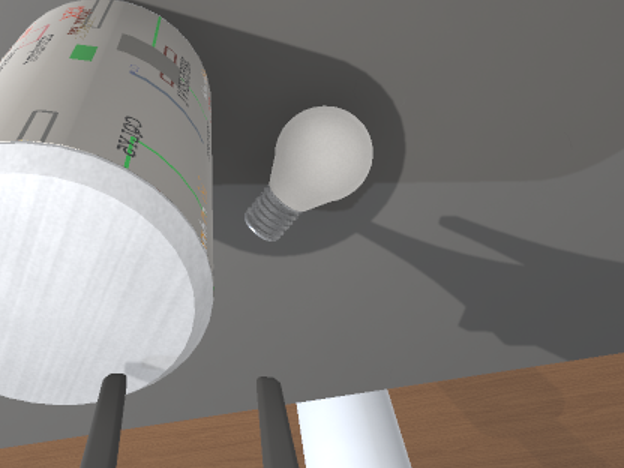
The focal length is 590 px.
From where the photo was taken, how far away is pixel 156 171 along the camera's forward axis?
4.55 inches

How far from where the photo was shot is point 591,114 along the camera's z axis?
241 mm

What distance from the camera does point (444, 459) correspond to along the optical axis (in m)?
1.475

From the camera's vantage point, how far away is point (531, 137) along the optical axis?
0.798 feet

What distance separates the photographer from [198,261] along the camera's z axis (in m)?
0.120

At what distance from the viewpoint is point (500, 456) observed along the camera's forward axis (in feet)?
4.886

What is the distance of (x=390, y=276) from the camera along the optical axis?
0.904ft

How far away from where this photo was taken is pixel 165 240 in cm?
11.3

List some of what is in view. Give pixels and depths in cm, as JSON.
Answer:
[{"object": "bulb", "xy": [311, 168], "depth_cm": 19.9}, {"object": "can", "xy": [62, 213], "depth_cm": 10.6}]
